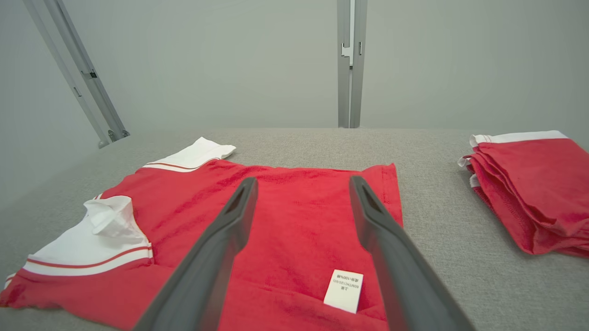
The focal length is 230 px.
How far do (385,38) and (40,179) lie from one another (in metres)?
1.159

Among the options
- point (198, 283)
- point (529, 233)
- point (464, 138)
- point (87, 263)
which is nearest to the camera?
point (198, 283)

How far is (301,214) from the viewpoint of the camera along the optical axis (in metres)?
0.277

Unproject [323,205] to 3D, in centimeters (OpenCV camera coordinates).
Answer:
(3.6, 5.0, 28.5)

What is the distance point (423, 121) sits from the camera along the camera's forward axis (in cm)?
74.6

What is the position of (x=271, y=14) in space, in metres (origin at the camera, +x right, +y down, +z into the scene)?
(-0.067, -0.450, 0.675)

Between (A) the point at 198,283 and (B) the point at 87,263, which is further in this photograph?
(B) the point at 87,263

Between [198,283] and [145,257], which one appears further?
[145,257]

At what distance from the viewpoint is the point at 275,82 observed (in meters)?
0.783

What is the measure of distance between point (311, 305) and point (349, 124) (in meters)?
0.699

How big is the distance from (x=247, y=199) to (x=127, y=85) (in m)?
1.106

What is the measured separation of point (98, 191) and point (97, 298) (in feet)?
0.749

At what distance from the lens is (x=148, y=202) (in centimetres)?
32.2

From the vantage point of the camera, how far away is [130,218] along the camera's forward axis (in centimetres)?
28.1

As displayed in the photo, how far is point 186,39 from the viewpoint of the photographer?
0.766 m

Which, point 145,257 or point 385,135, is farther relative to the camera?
point 385,135

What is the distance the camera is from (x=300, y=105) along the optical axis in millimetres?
806

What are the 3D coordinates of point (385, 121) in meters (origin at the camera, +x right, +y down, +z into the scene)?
(0.308, -0.149, 0.774)

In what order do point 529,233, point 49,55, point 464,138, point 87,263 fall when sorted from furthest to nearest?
point 49,55 → point 464,138 → point 87,263 → point 529,233

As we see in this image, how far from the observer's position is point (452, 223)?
0.819ft

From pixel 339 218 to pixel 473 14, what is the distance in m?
0.680

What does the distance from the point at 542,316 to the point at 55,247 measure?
50.5cm

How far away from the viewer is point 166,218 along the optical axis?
29.5cm
